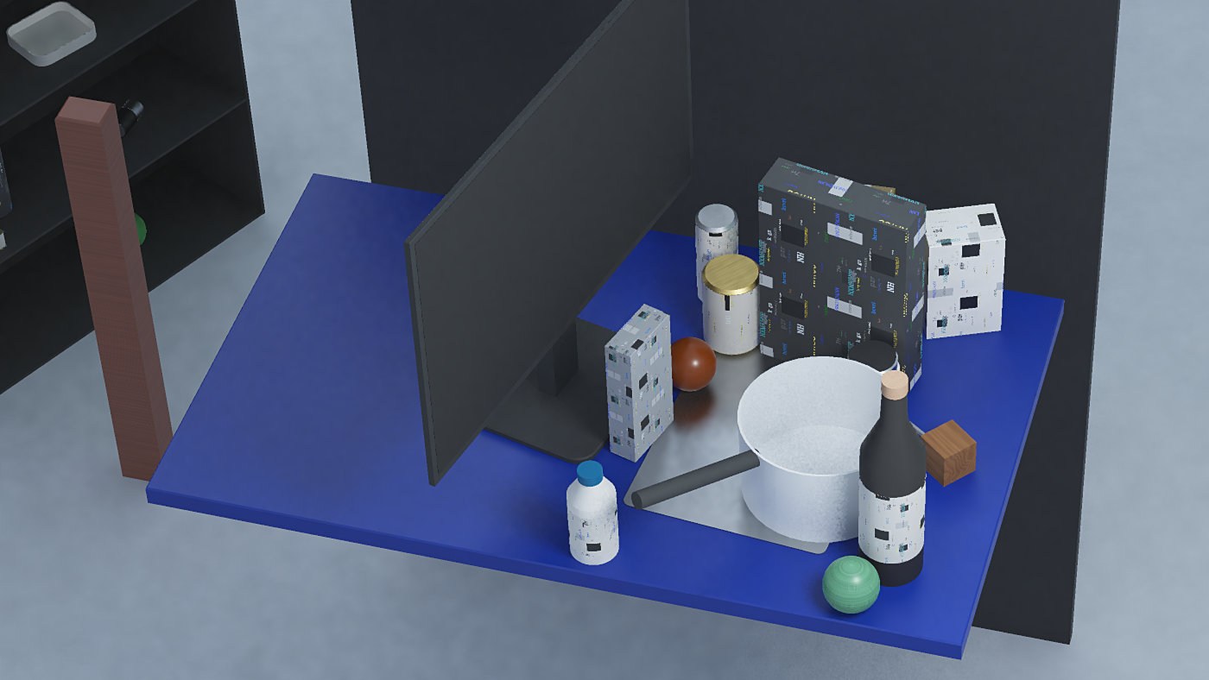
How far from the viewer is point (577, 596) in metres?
5.369

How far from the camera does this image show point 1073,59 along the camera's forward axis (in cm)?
451.3

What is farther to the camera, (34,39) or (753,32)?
(34,39)

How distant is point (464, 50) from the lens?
480.2 cm

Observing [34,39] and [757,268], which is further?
[34,39]

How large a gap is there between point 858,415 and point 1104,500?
1243mm

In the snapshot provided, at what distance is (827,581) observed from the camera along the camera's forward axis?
4109mm

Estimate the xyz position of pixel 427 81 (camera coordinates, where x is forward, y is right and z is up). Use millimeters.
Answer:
(4861, -241, 351)

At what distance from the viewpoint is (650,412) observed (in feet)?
14.137

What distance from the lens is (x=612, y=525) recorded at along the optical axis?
4.181 meters

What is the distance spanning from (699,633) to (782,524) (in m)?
1.113

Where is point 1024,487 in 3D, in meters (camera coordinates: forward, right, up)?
(5.063, 0.594, -0.208)

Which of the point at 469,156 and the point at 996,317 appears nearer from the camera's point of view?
the point at 996,317

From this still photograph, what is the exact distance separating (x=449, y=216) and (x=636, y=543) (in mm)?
514

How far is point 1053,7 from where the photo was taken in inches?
175.82

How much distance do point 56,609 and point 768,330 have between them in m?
1.474

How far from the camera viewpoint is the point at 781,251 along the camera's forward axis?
4.316 meters
